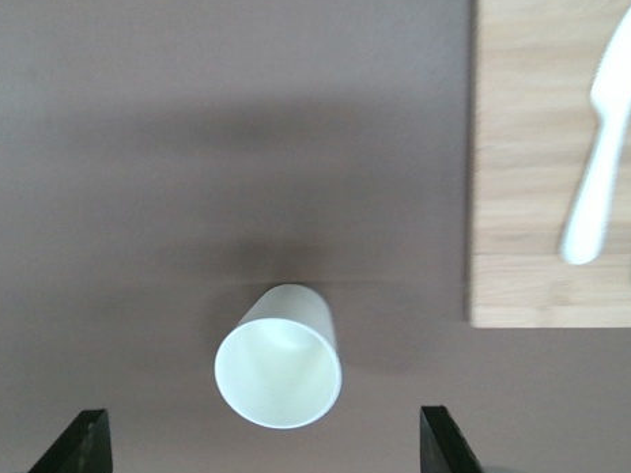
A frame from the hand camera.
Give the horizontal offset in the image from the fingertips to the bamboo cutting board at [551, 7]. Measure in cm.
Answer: 16.3 cm to the right.
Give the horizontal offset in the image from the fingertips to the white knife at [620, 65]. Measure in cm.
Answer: 20.6 cm to the right.
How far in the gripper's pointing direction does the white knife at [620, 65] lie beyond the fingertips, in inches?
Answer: 6.5 in.
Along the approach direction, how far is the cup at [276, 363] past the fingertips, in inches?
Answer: 8.1 in.
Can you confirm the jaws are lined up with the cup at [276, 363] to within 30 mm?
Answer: Nope.
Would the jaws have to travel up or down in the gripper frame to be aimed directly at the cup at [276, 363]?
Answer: Down.
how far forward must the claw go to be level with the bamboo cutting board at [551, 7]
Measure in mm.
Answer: 167 mm.
